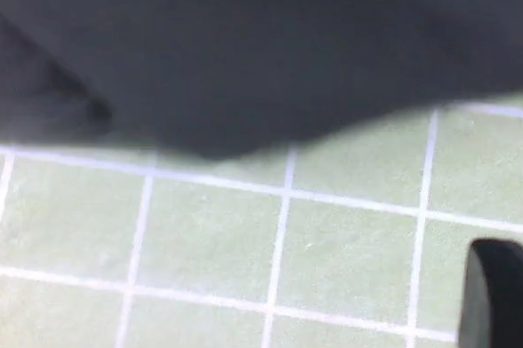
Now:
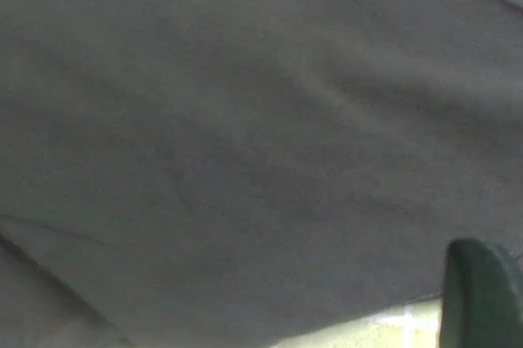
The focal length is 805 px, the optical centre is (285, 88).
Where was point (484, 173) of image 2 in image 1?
out of view
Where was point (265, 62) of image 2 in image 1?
out of view
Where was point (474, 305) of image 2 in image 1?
on the gripper
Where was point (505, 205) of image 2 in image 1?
out of view
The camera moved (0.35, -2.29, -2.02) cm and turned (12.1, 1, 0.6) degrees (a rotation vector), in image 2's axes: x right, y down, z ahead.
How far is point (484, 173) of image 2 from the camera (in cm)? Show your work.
Same point in image 1: out of view, so can't triangulate
Depth ≈ 31.9 cm
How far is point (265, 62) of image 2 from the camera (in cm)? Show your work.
Same point in image 1: out of view, so can't triangulate
Depth ≈ 32.9 cm
